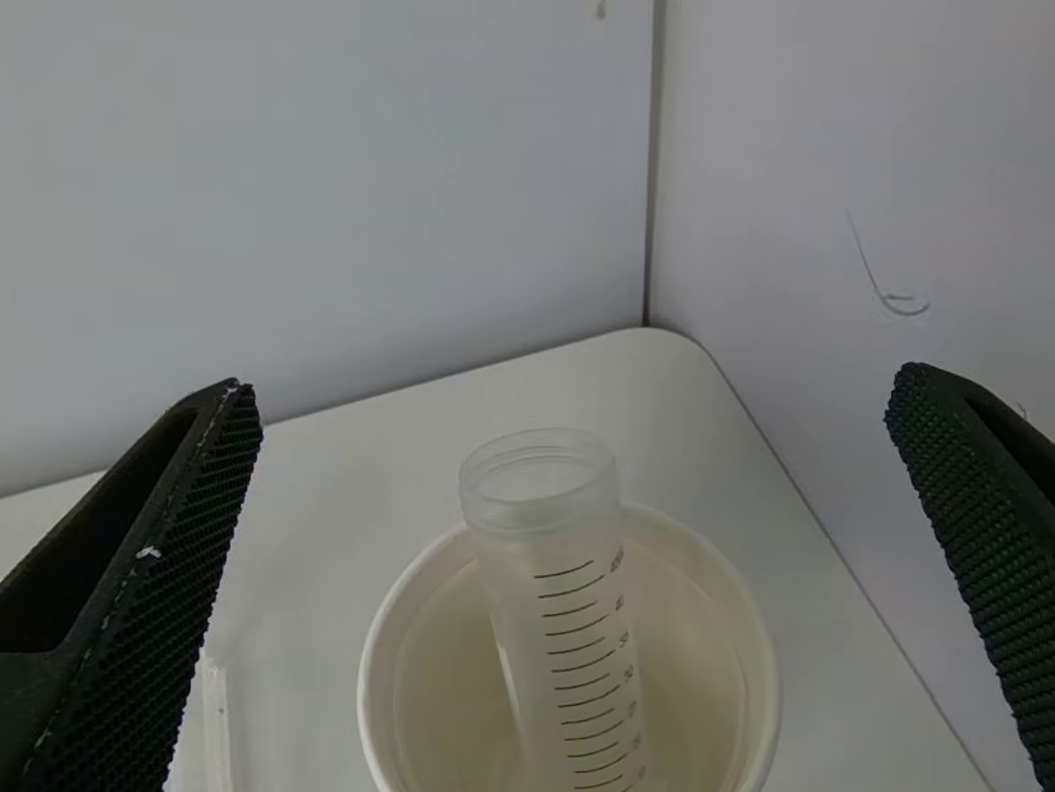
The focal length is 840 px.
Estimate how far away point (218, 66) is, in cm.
24.0
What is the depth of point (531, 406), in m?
0.319
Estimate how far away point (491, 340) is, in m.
0.346
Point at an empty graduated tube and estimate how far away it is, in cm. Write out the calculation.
Position in the image: (567, 627)
Edges: (501, 663), (632, 638)
Size in pixels = √((632 − 501)² + (663 − 638)²) = 133 px
Actual size ≈ 2.7 cm
Distance from the camera = focal length × actual size ÷ size in pixels = 840 × 2.7 ÷ 133 = 17.1 cm
